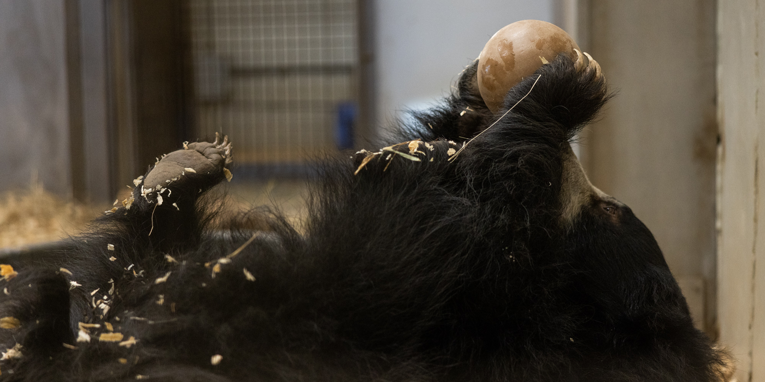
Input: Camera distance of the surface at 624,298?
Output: 137 cm
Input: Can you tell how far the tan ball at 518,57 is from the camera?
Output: 139 cm
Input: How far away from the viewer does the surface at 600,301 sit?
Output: 137 cm
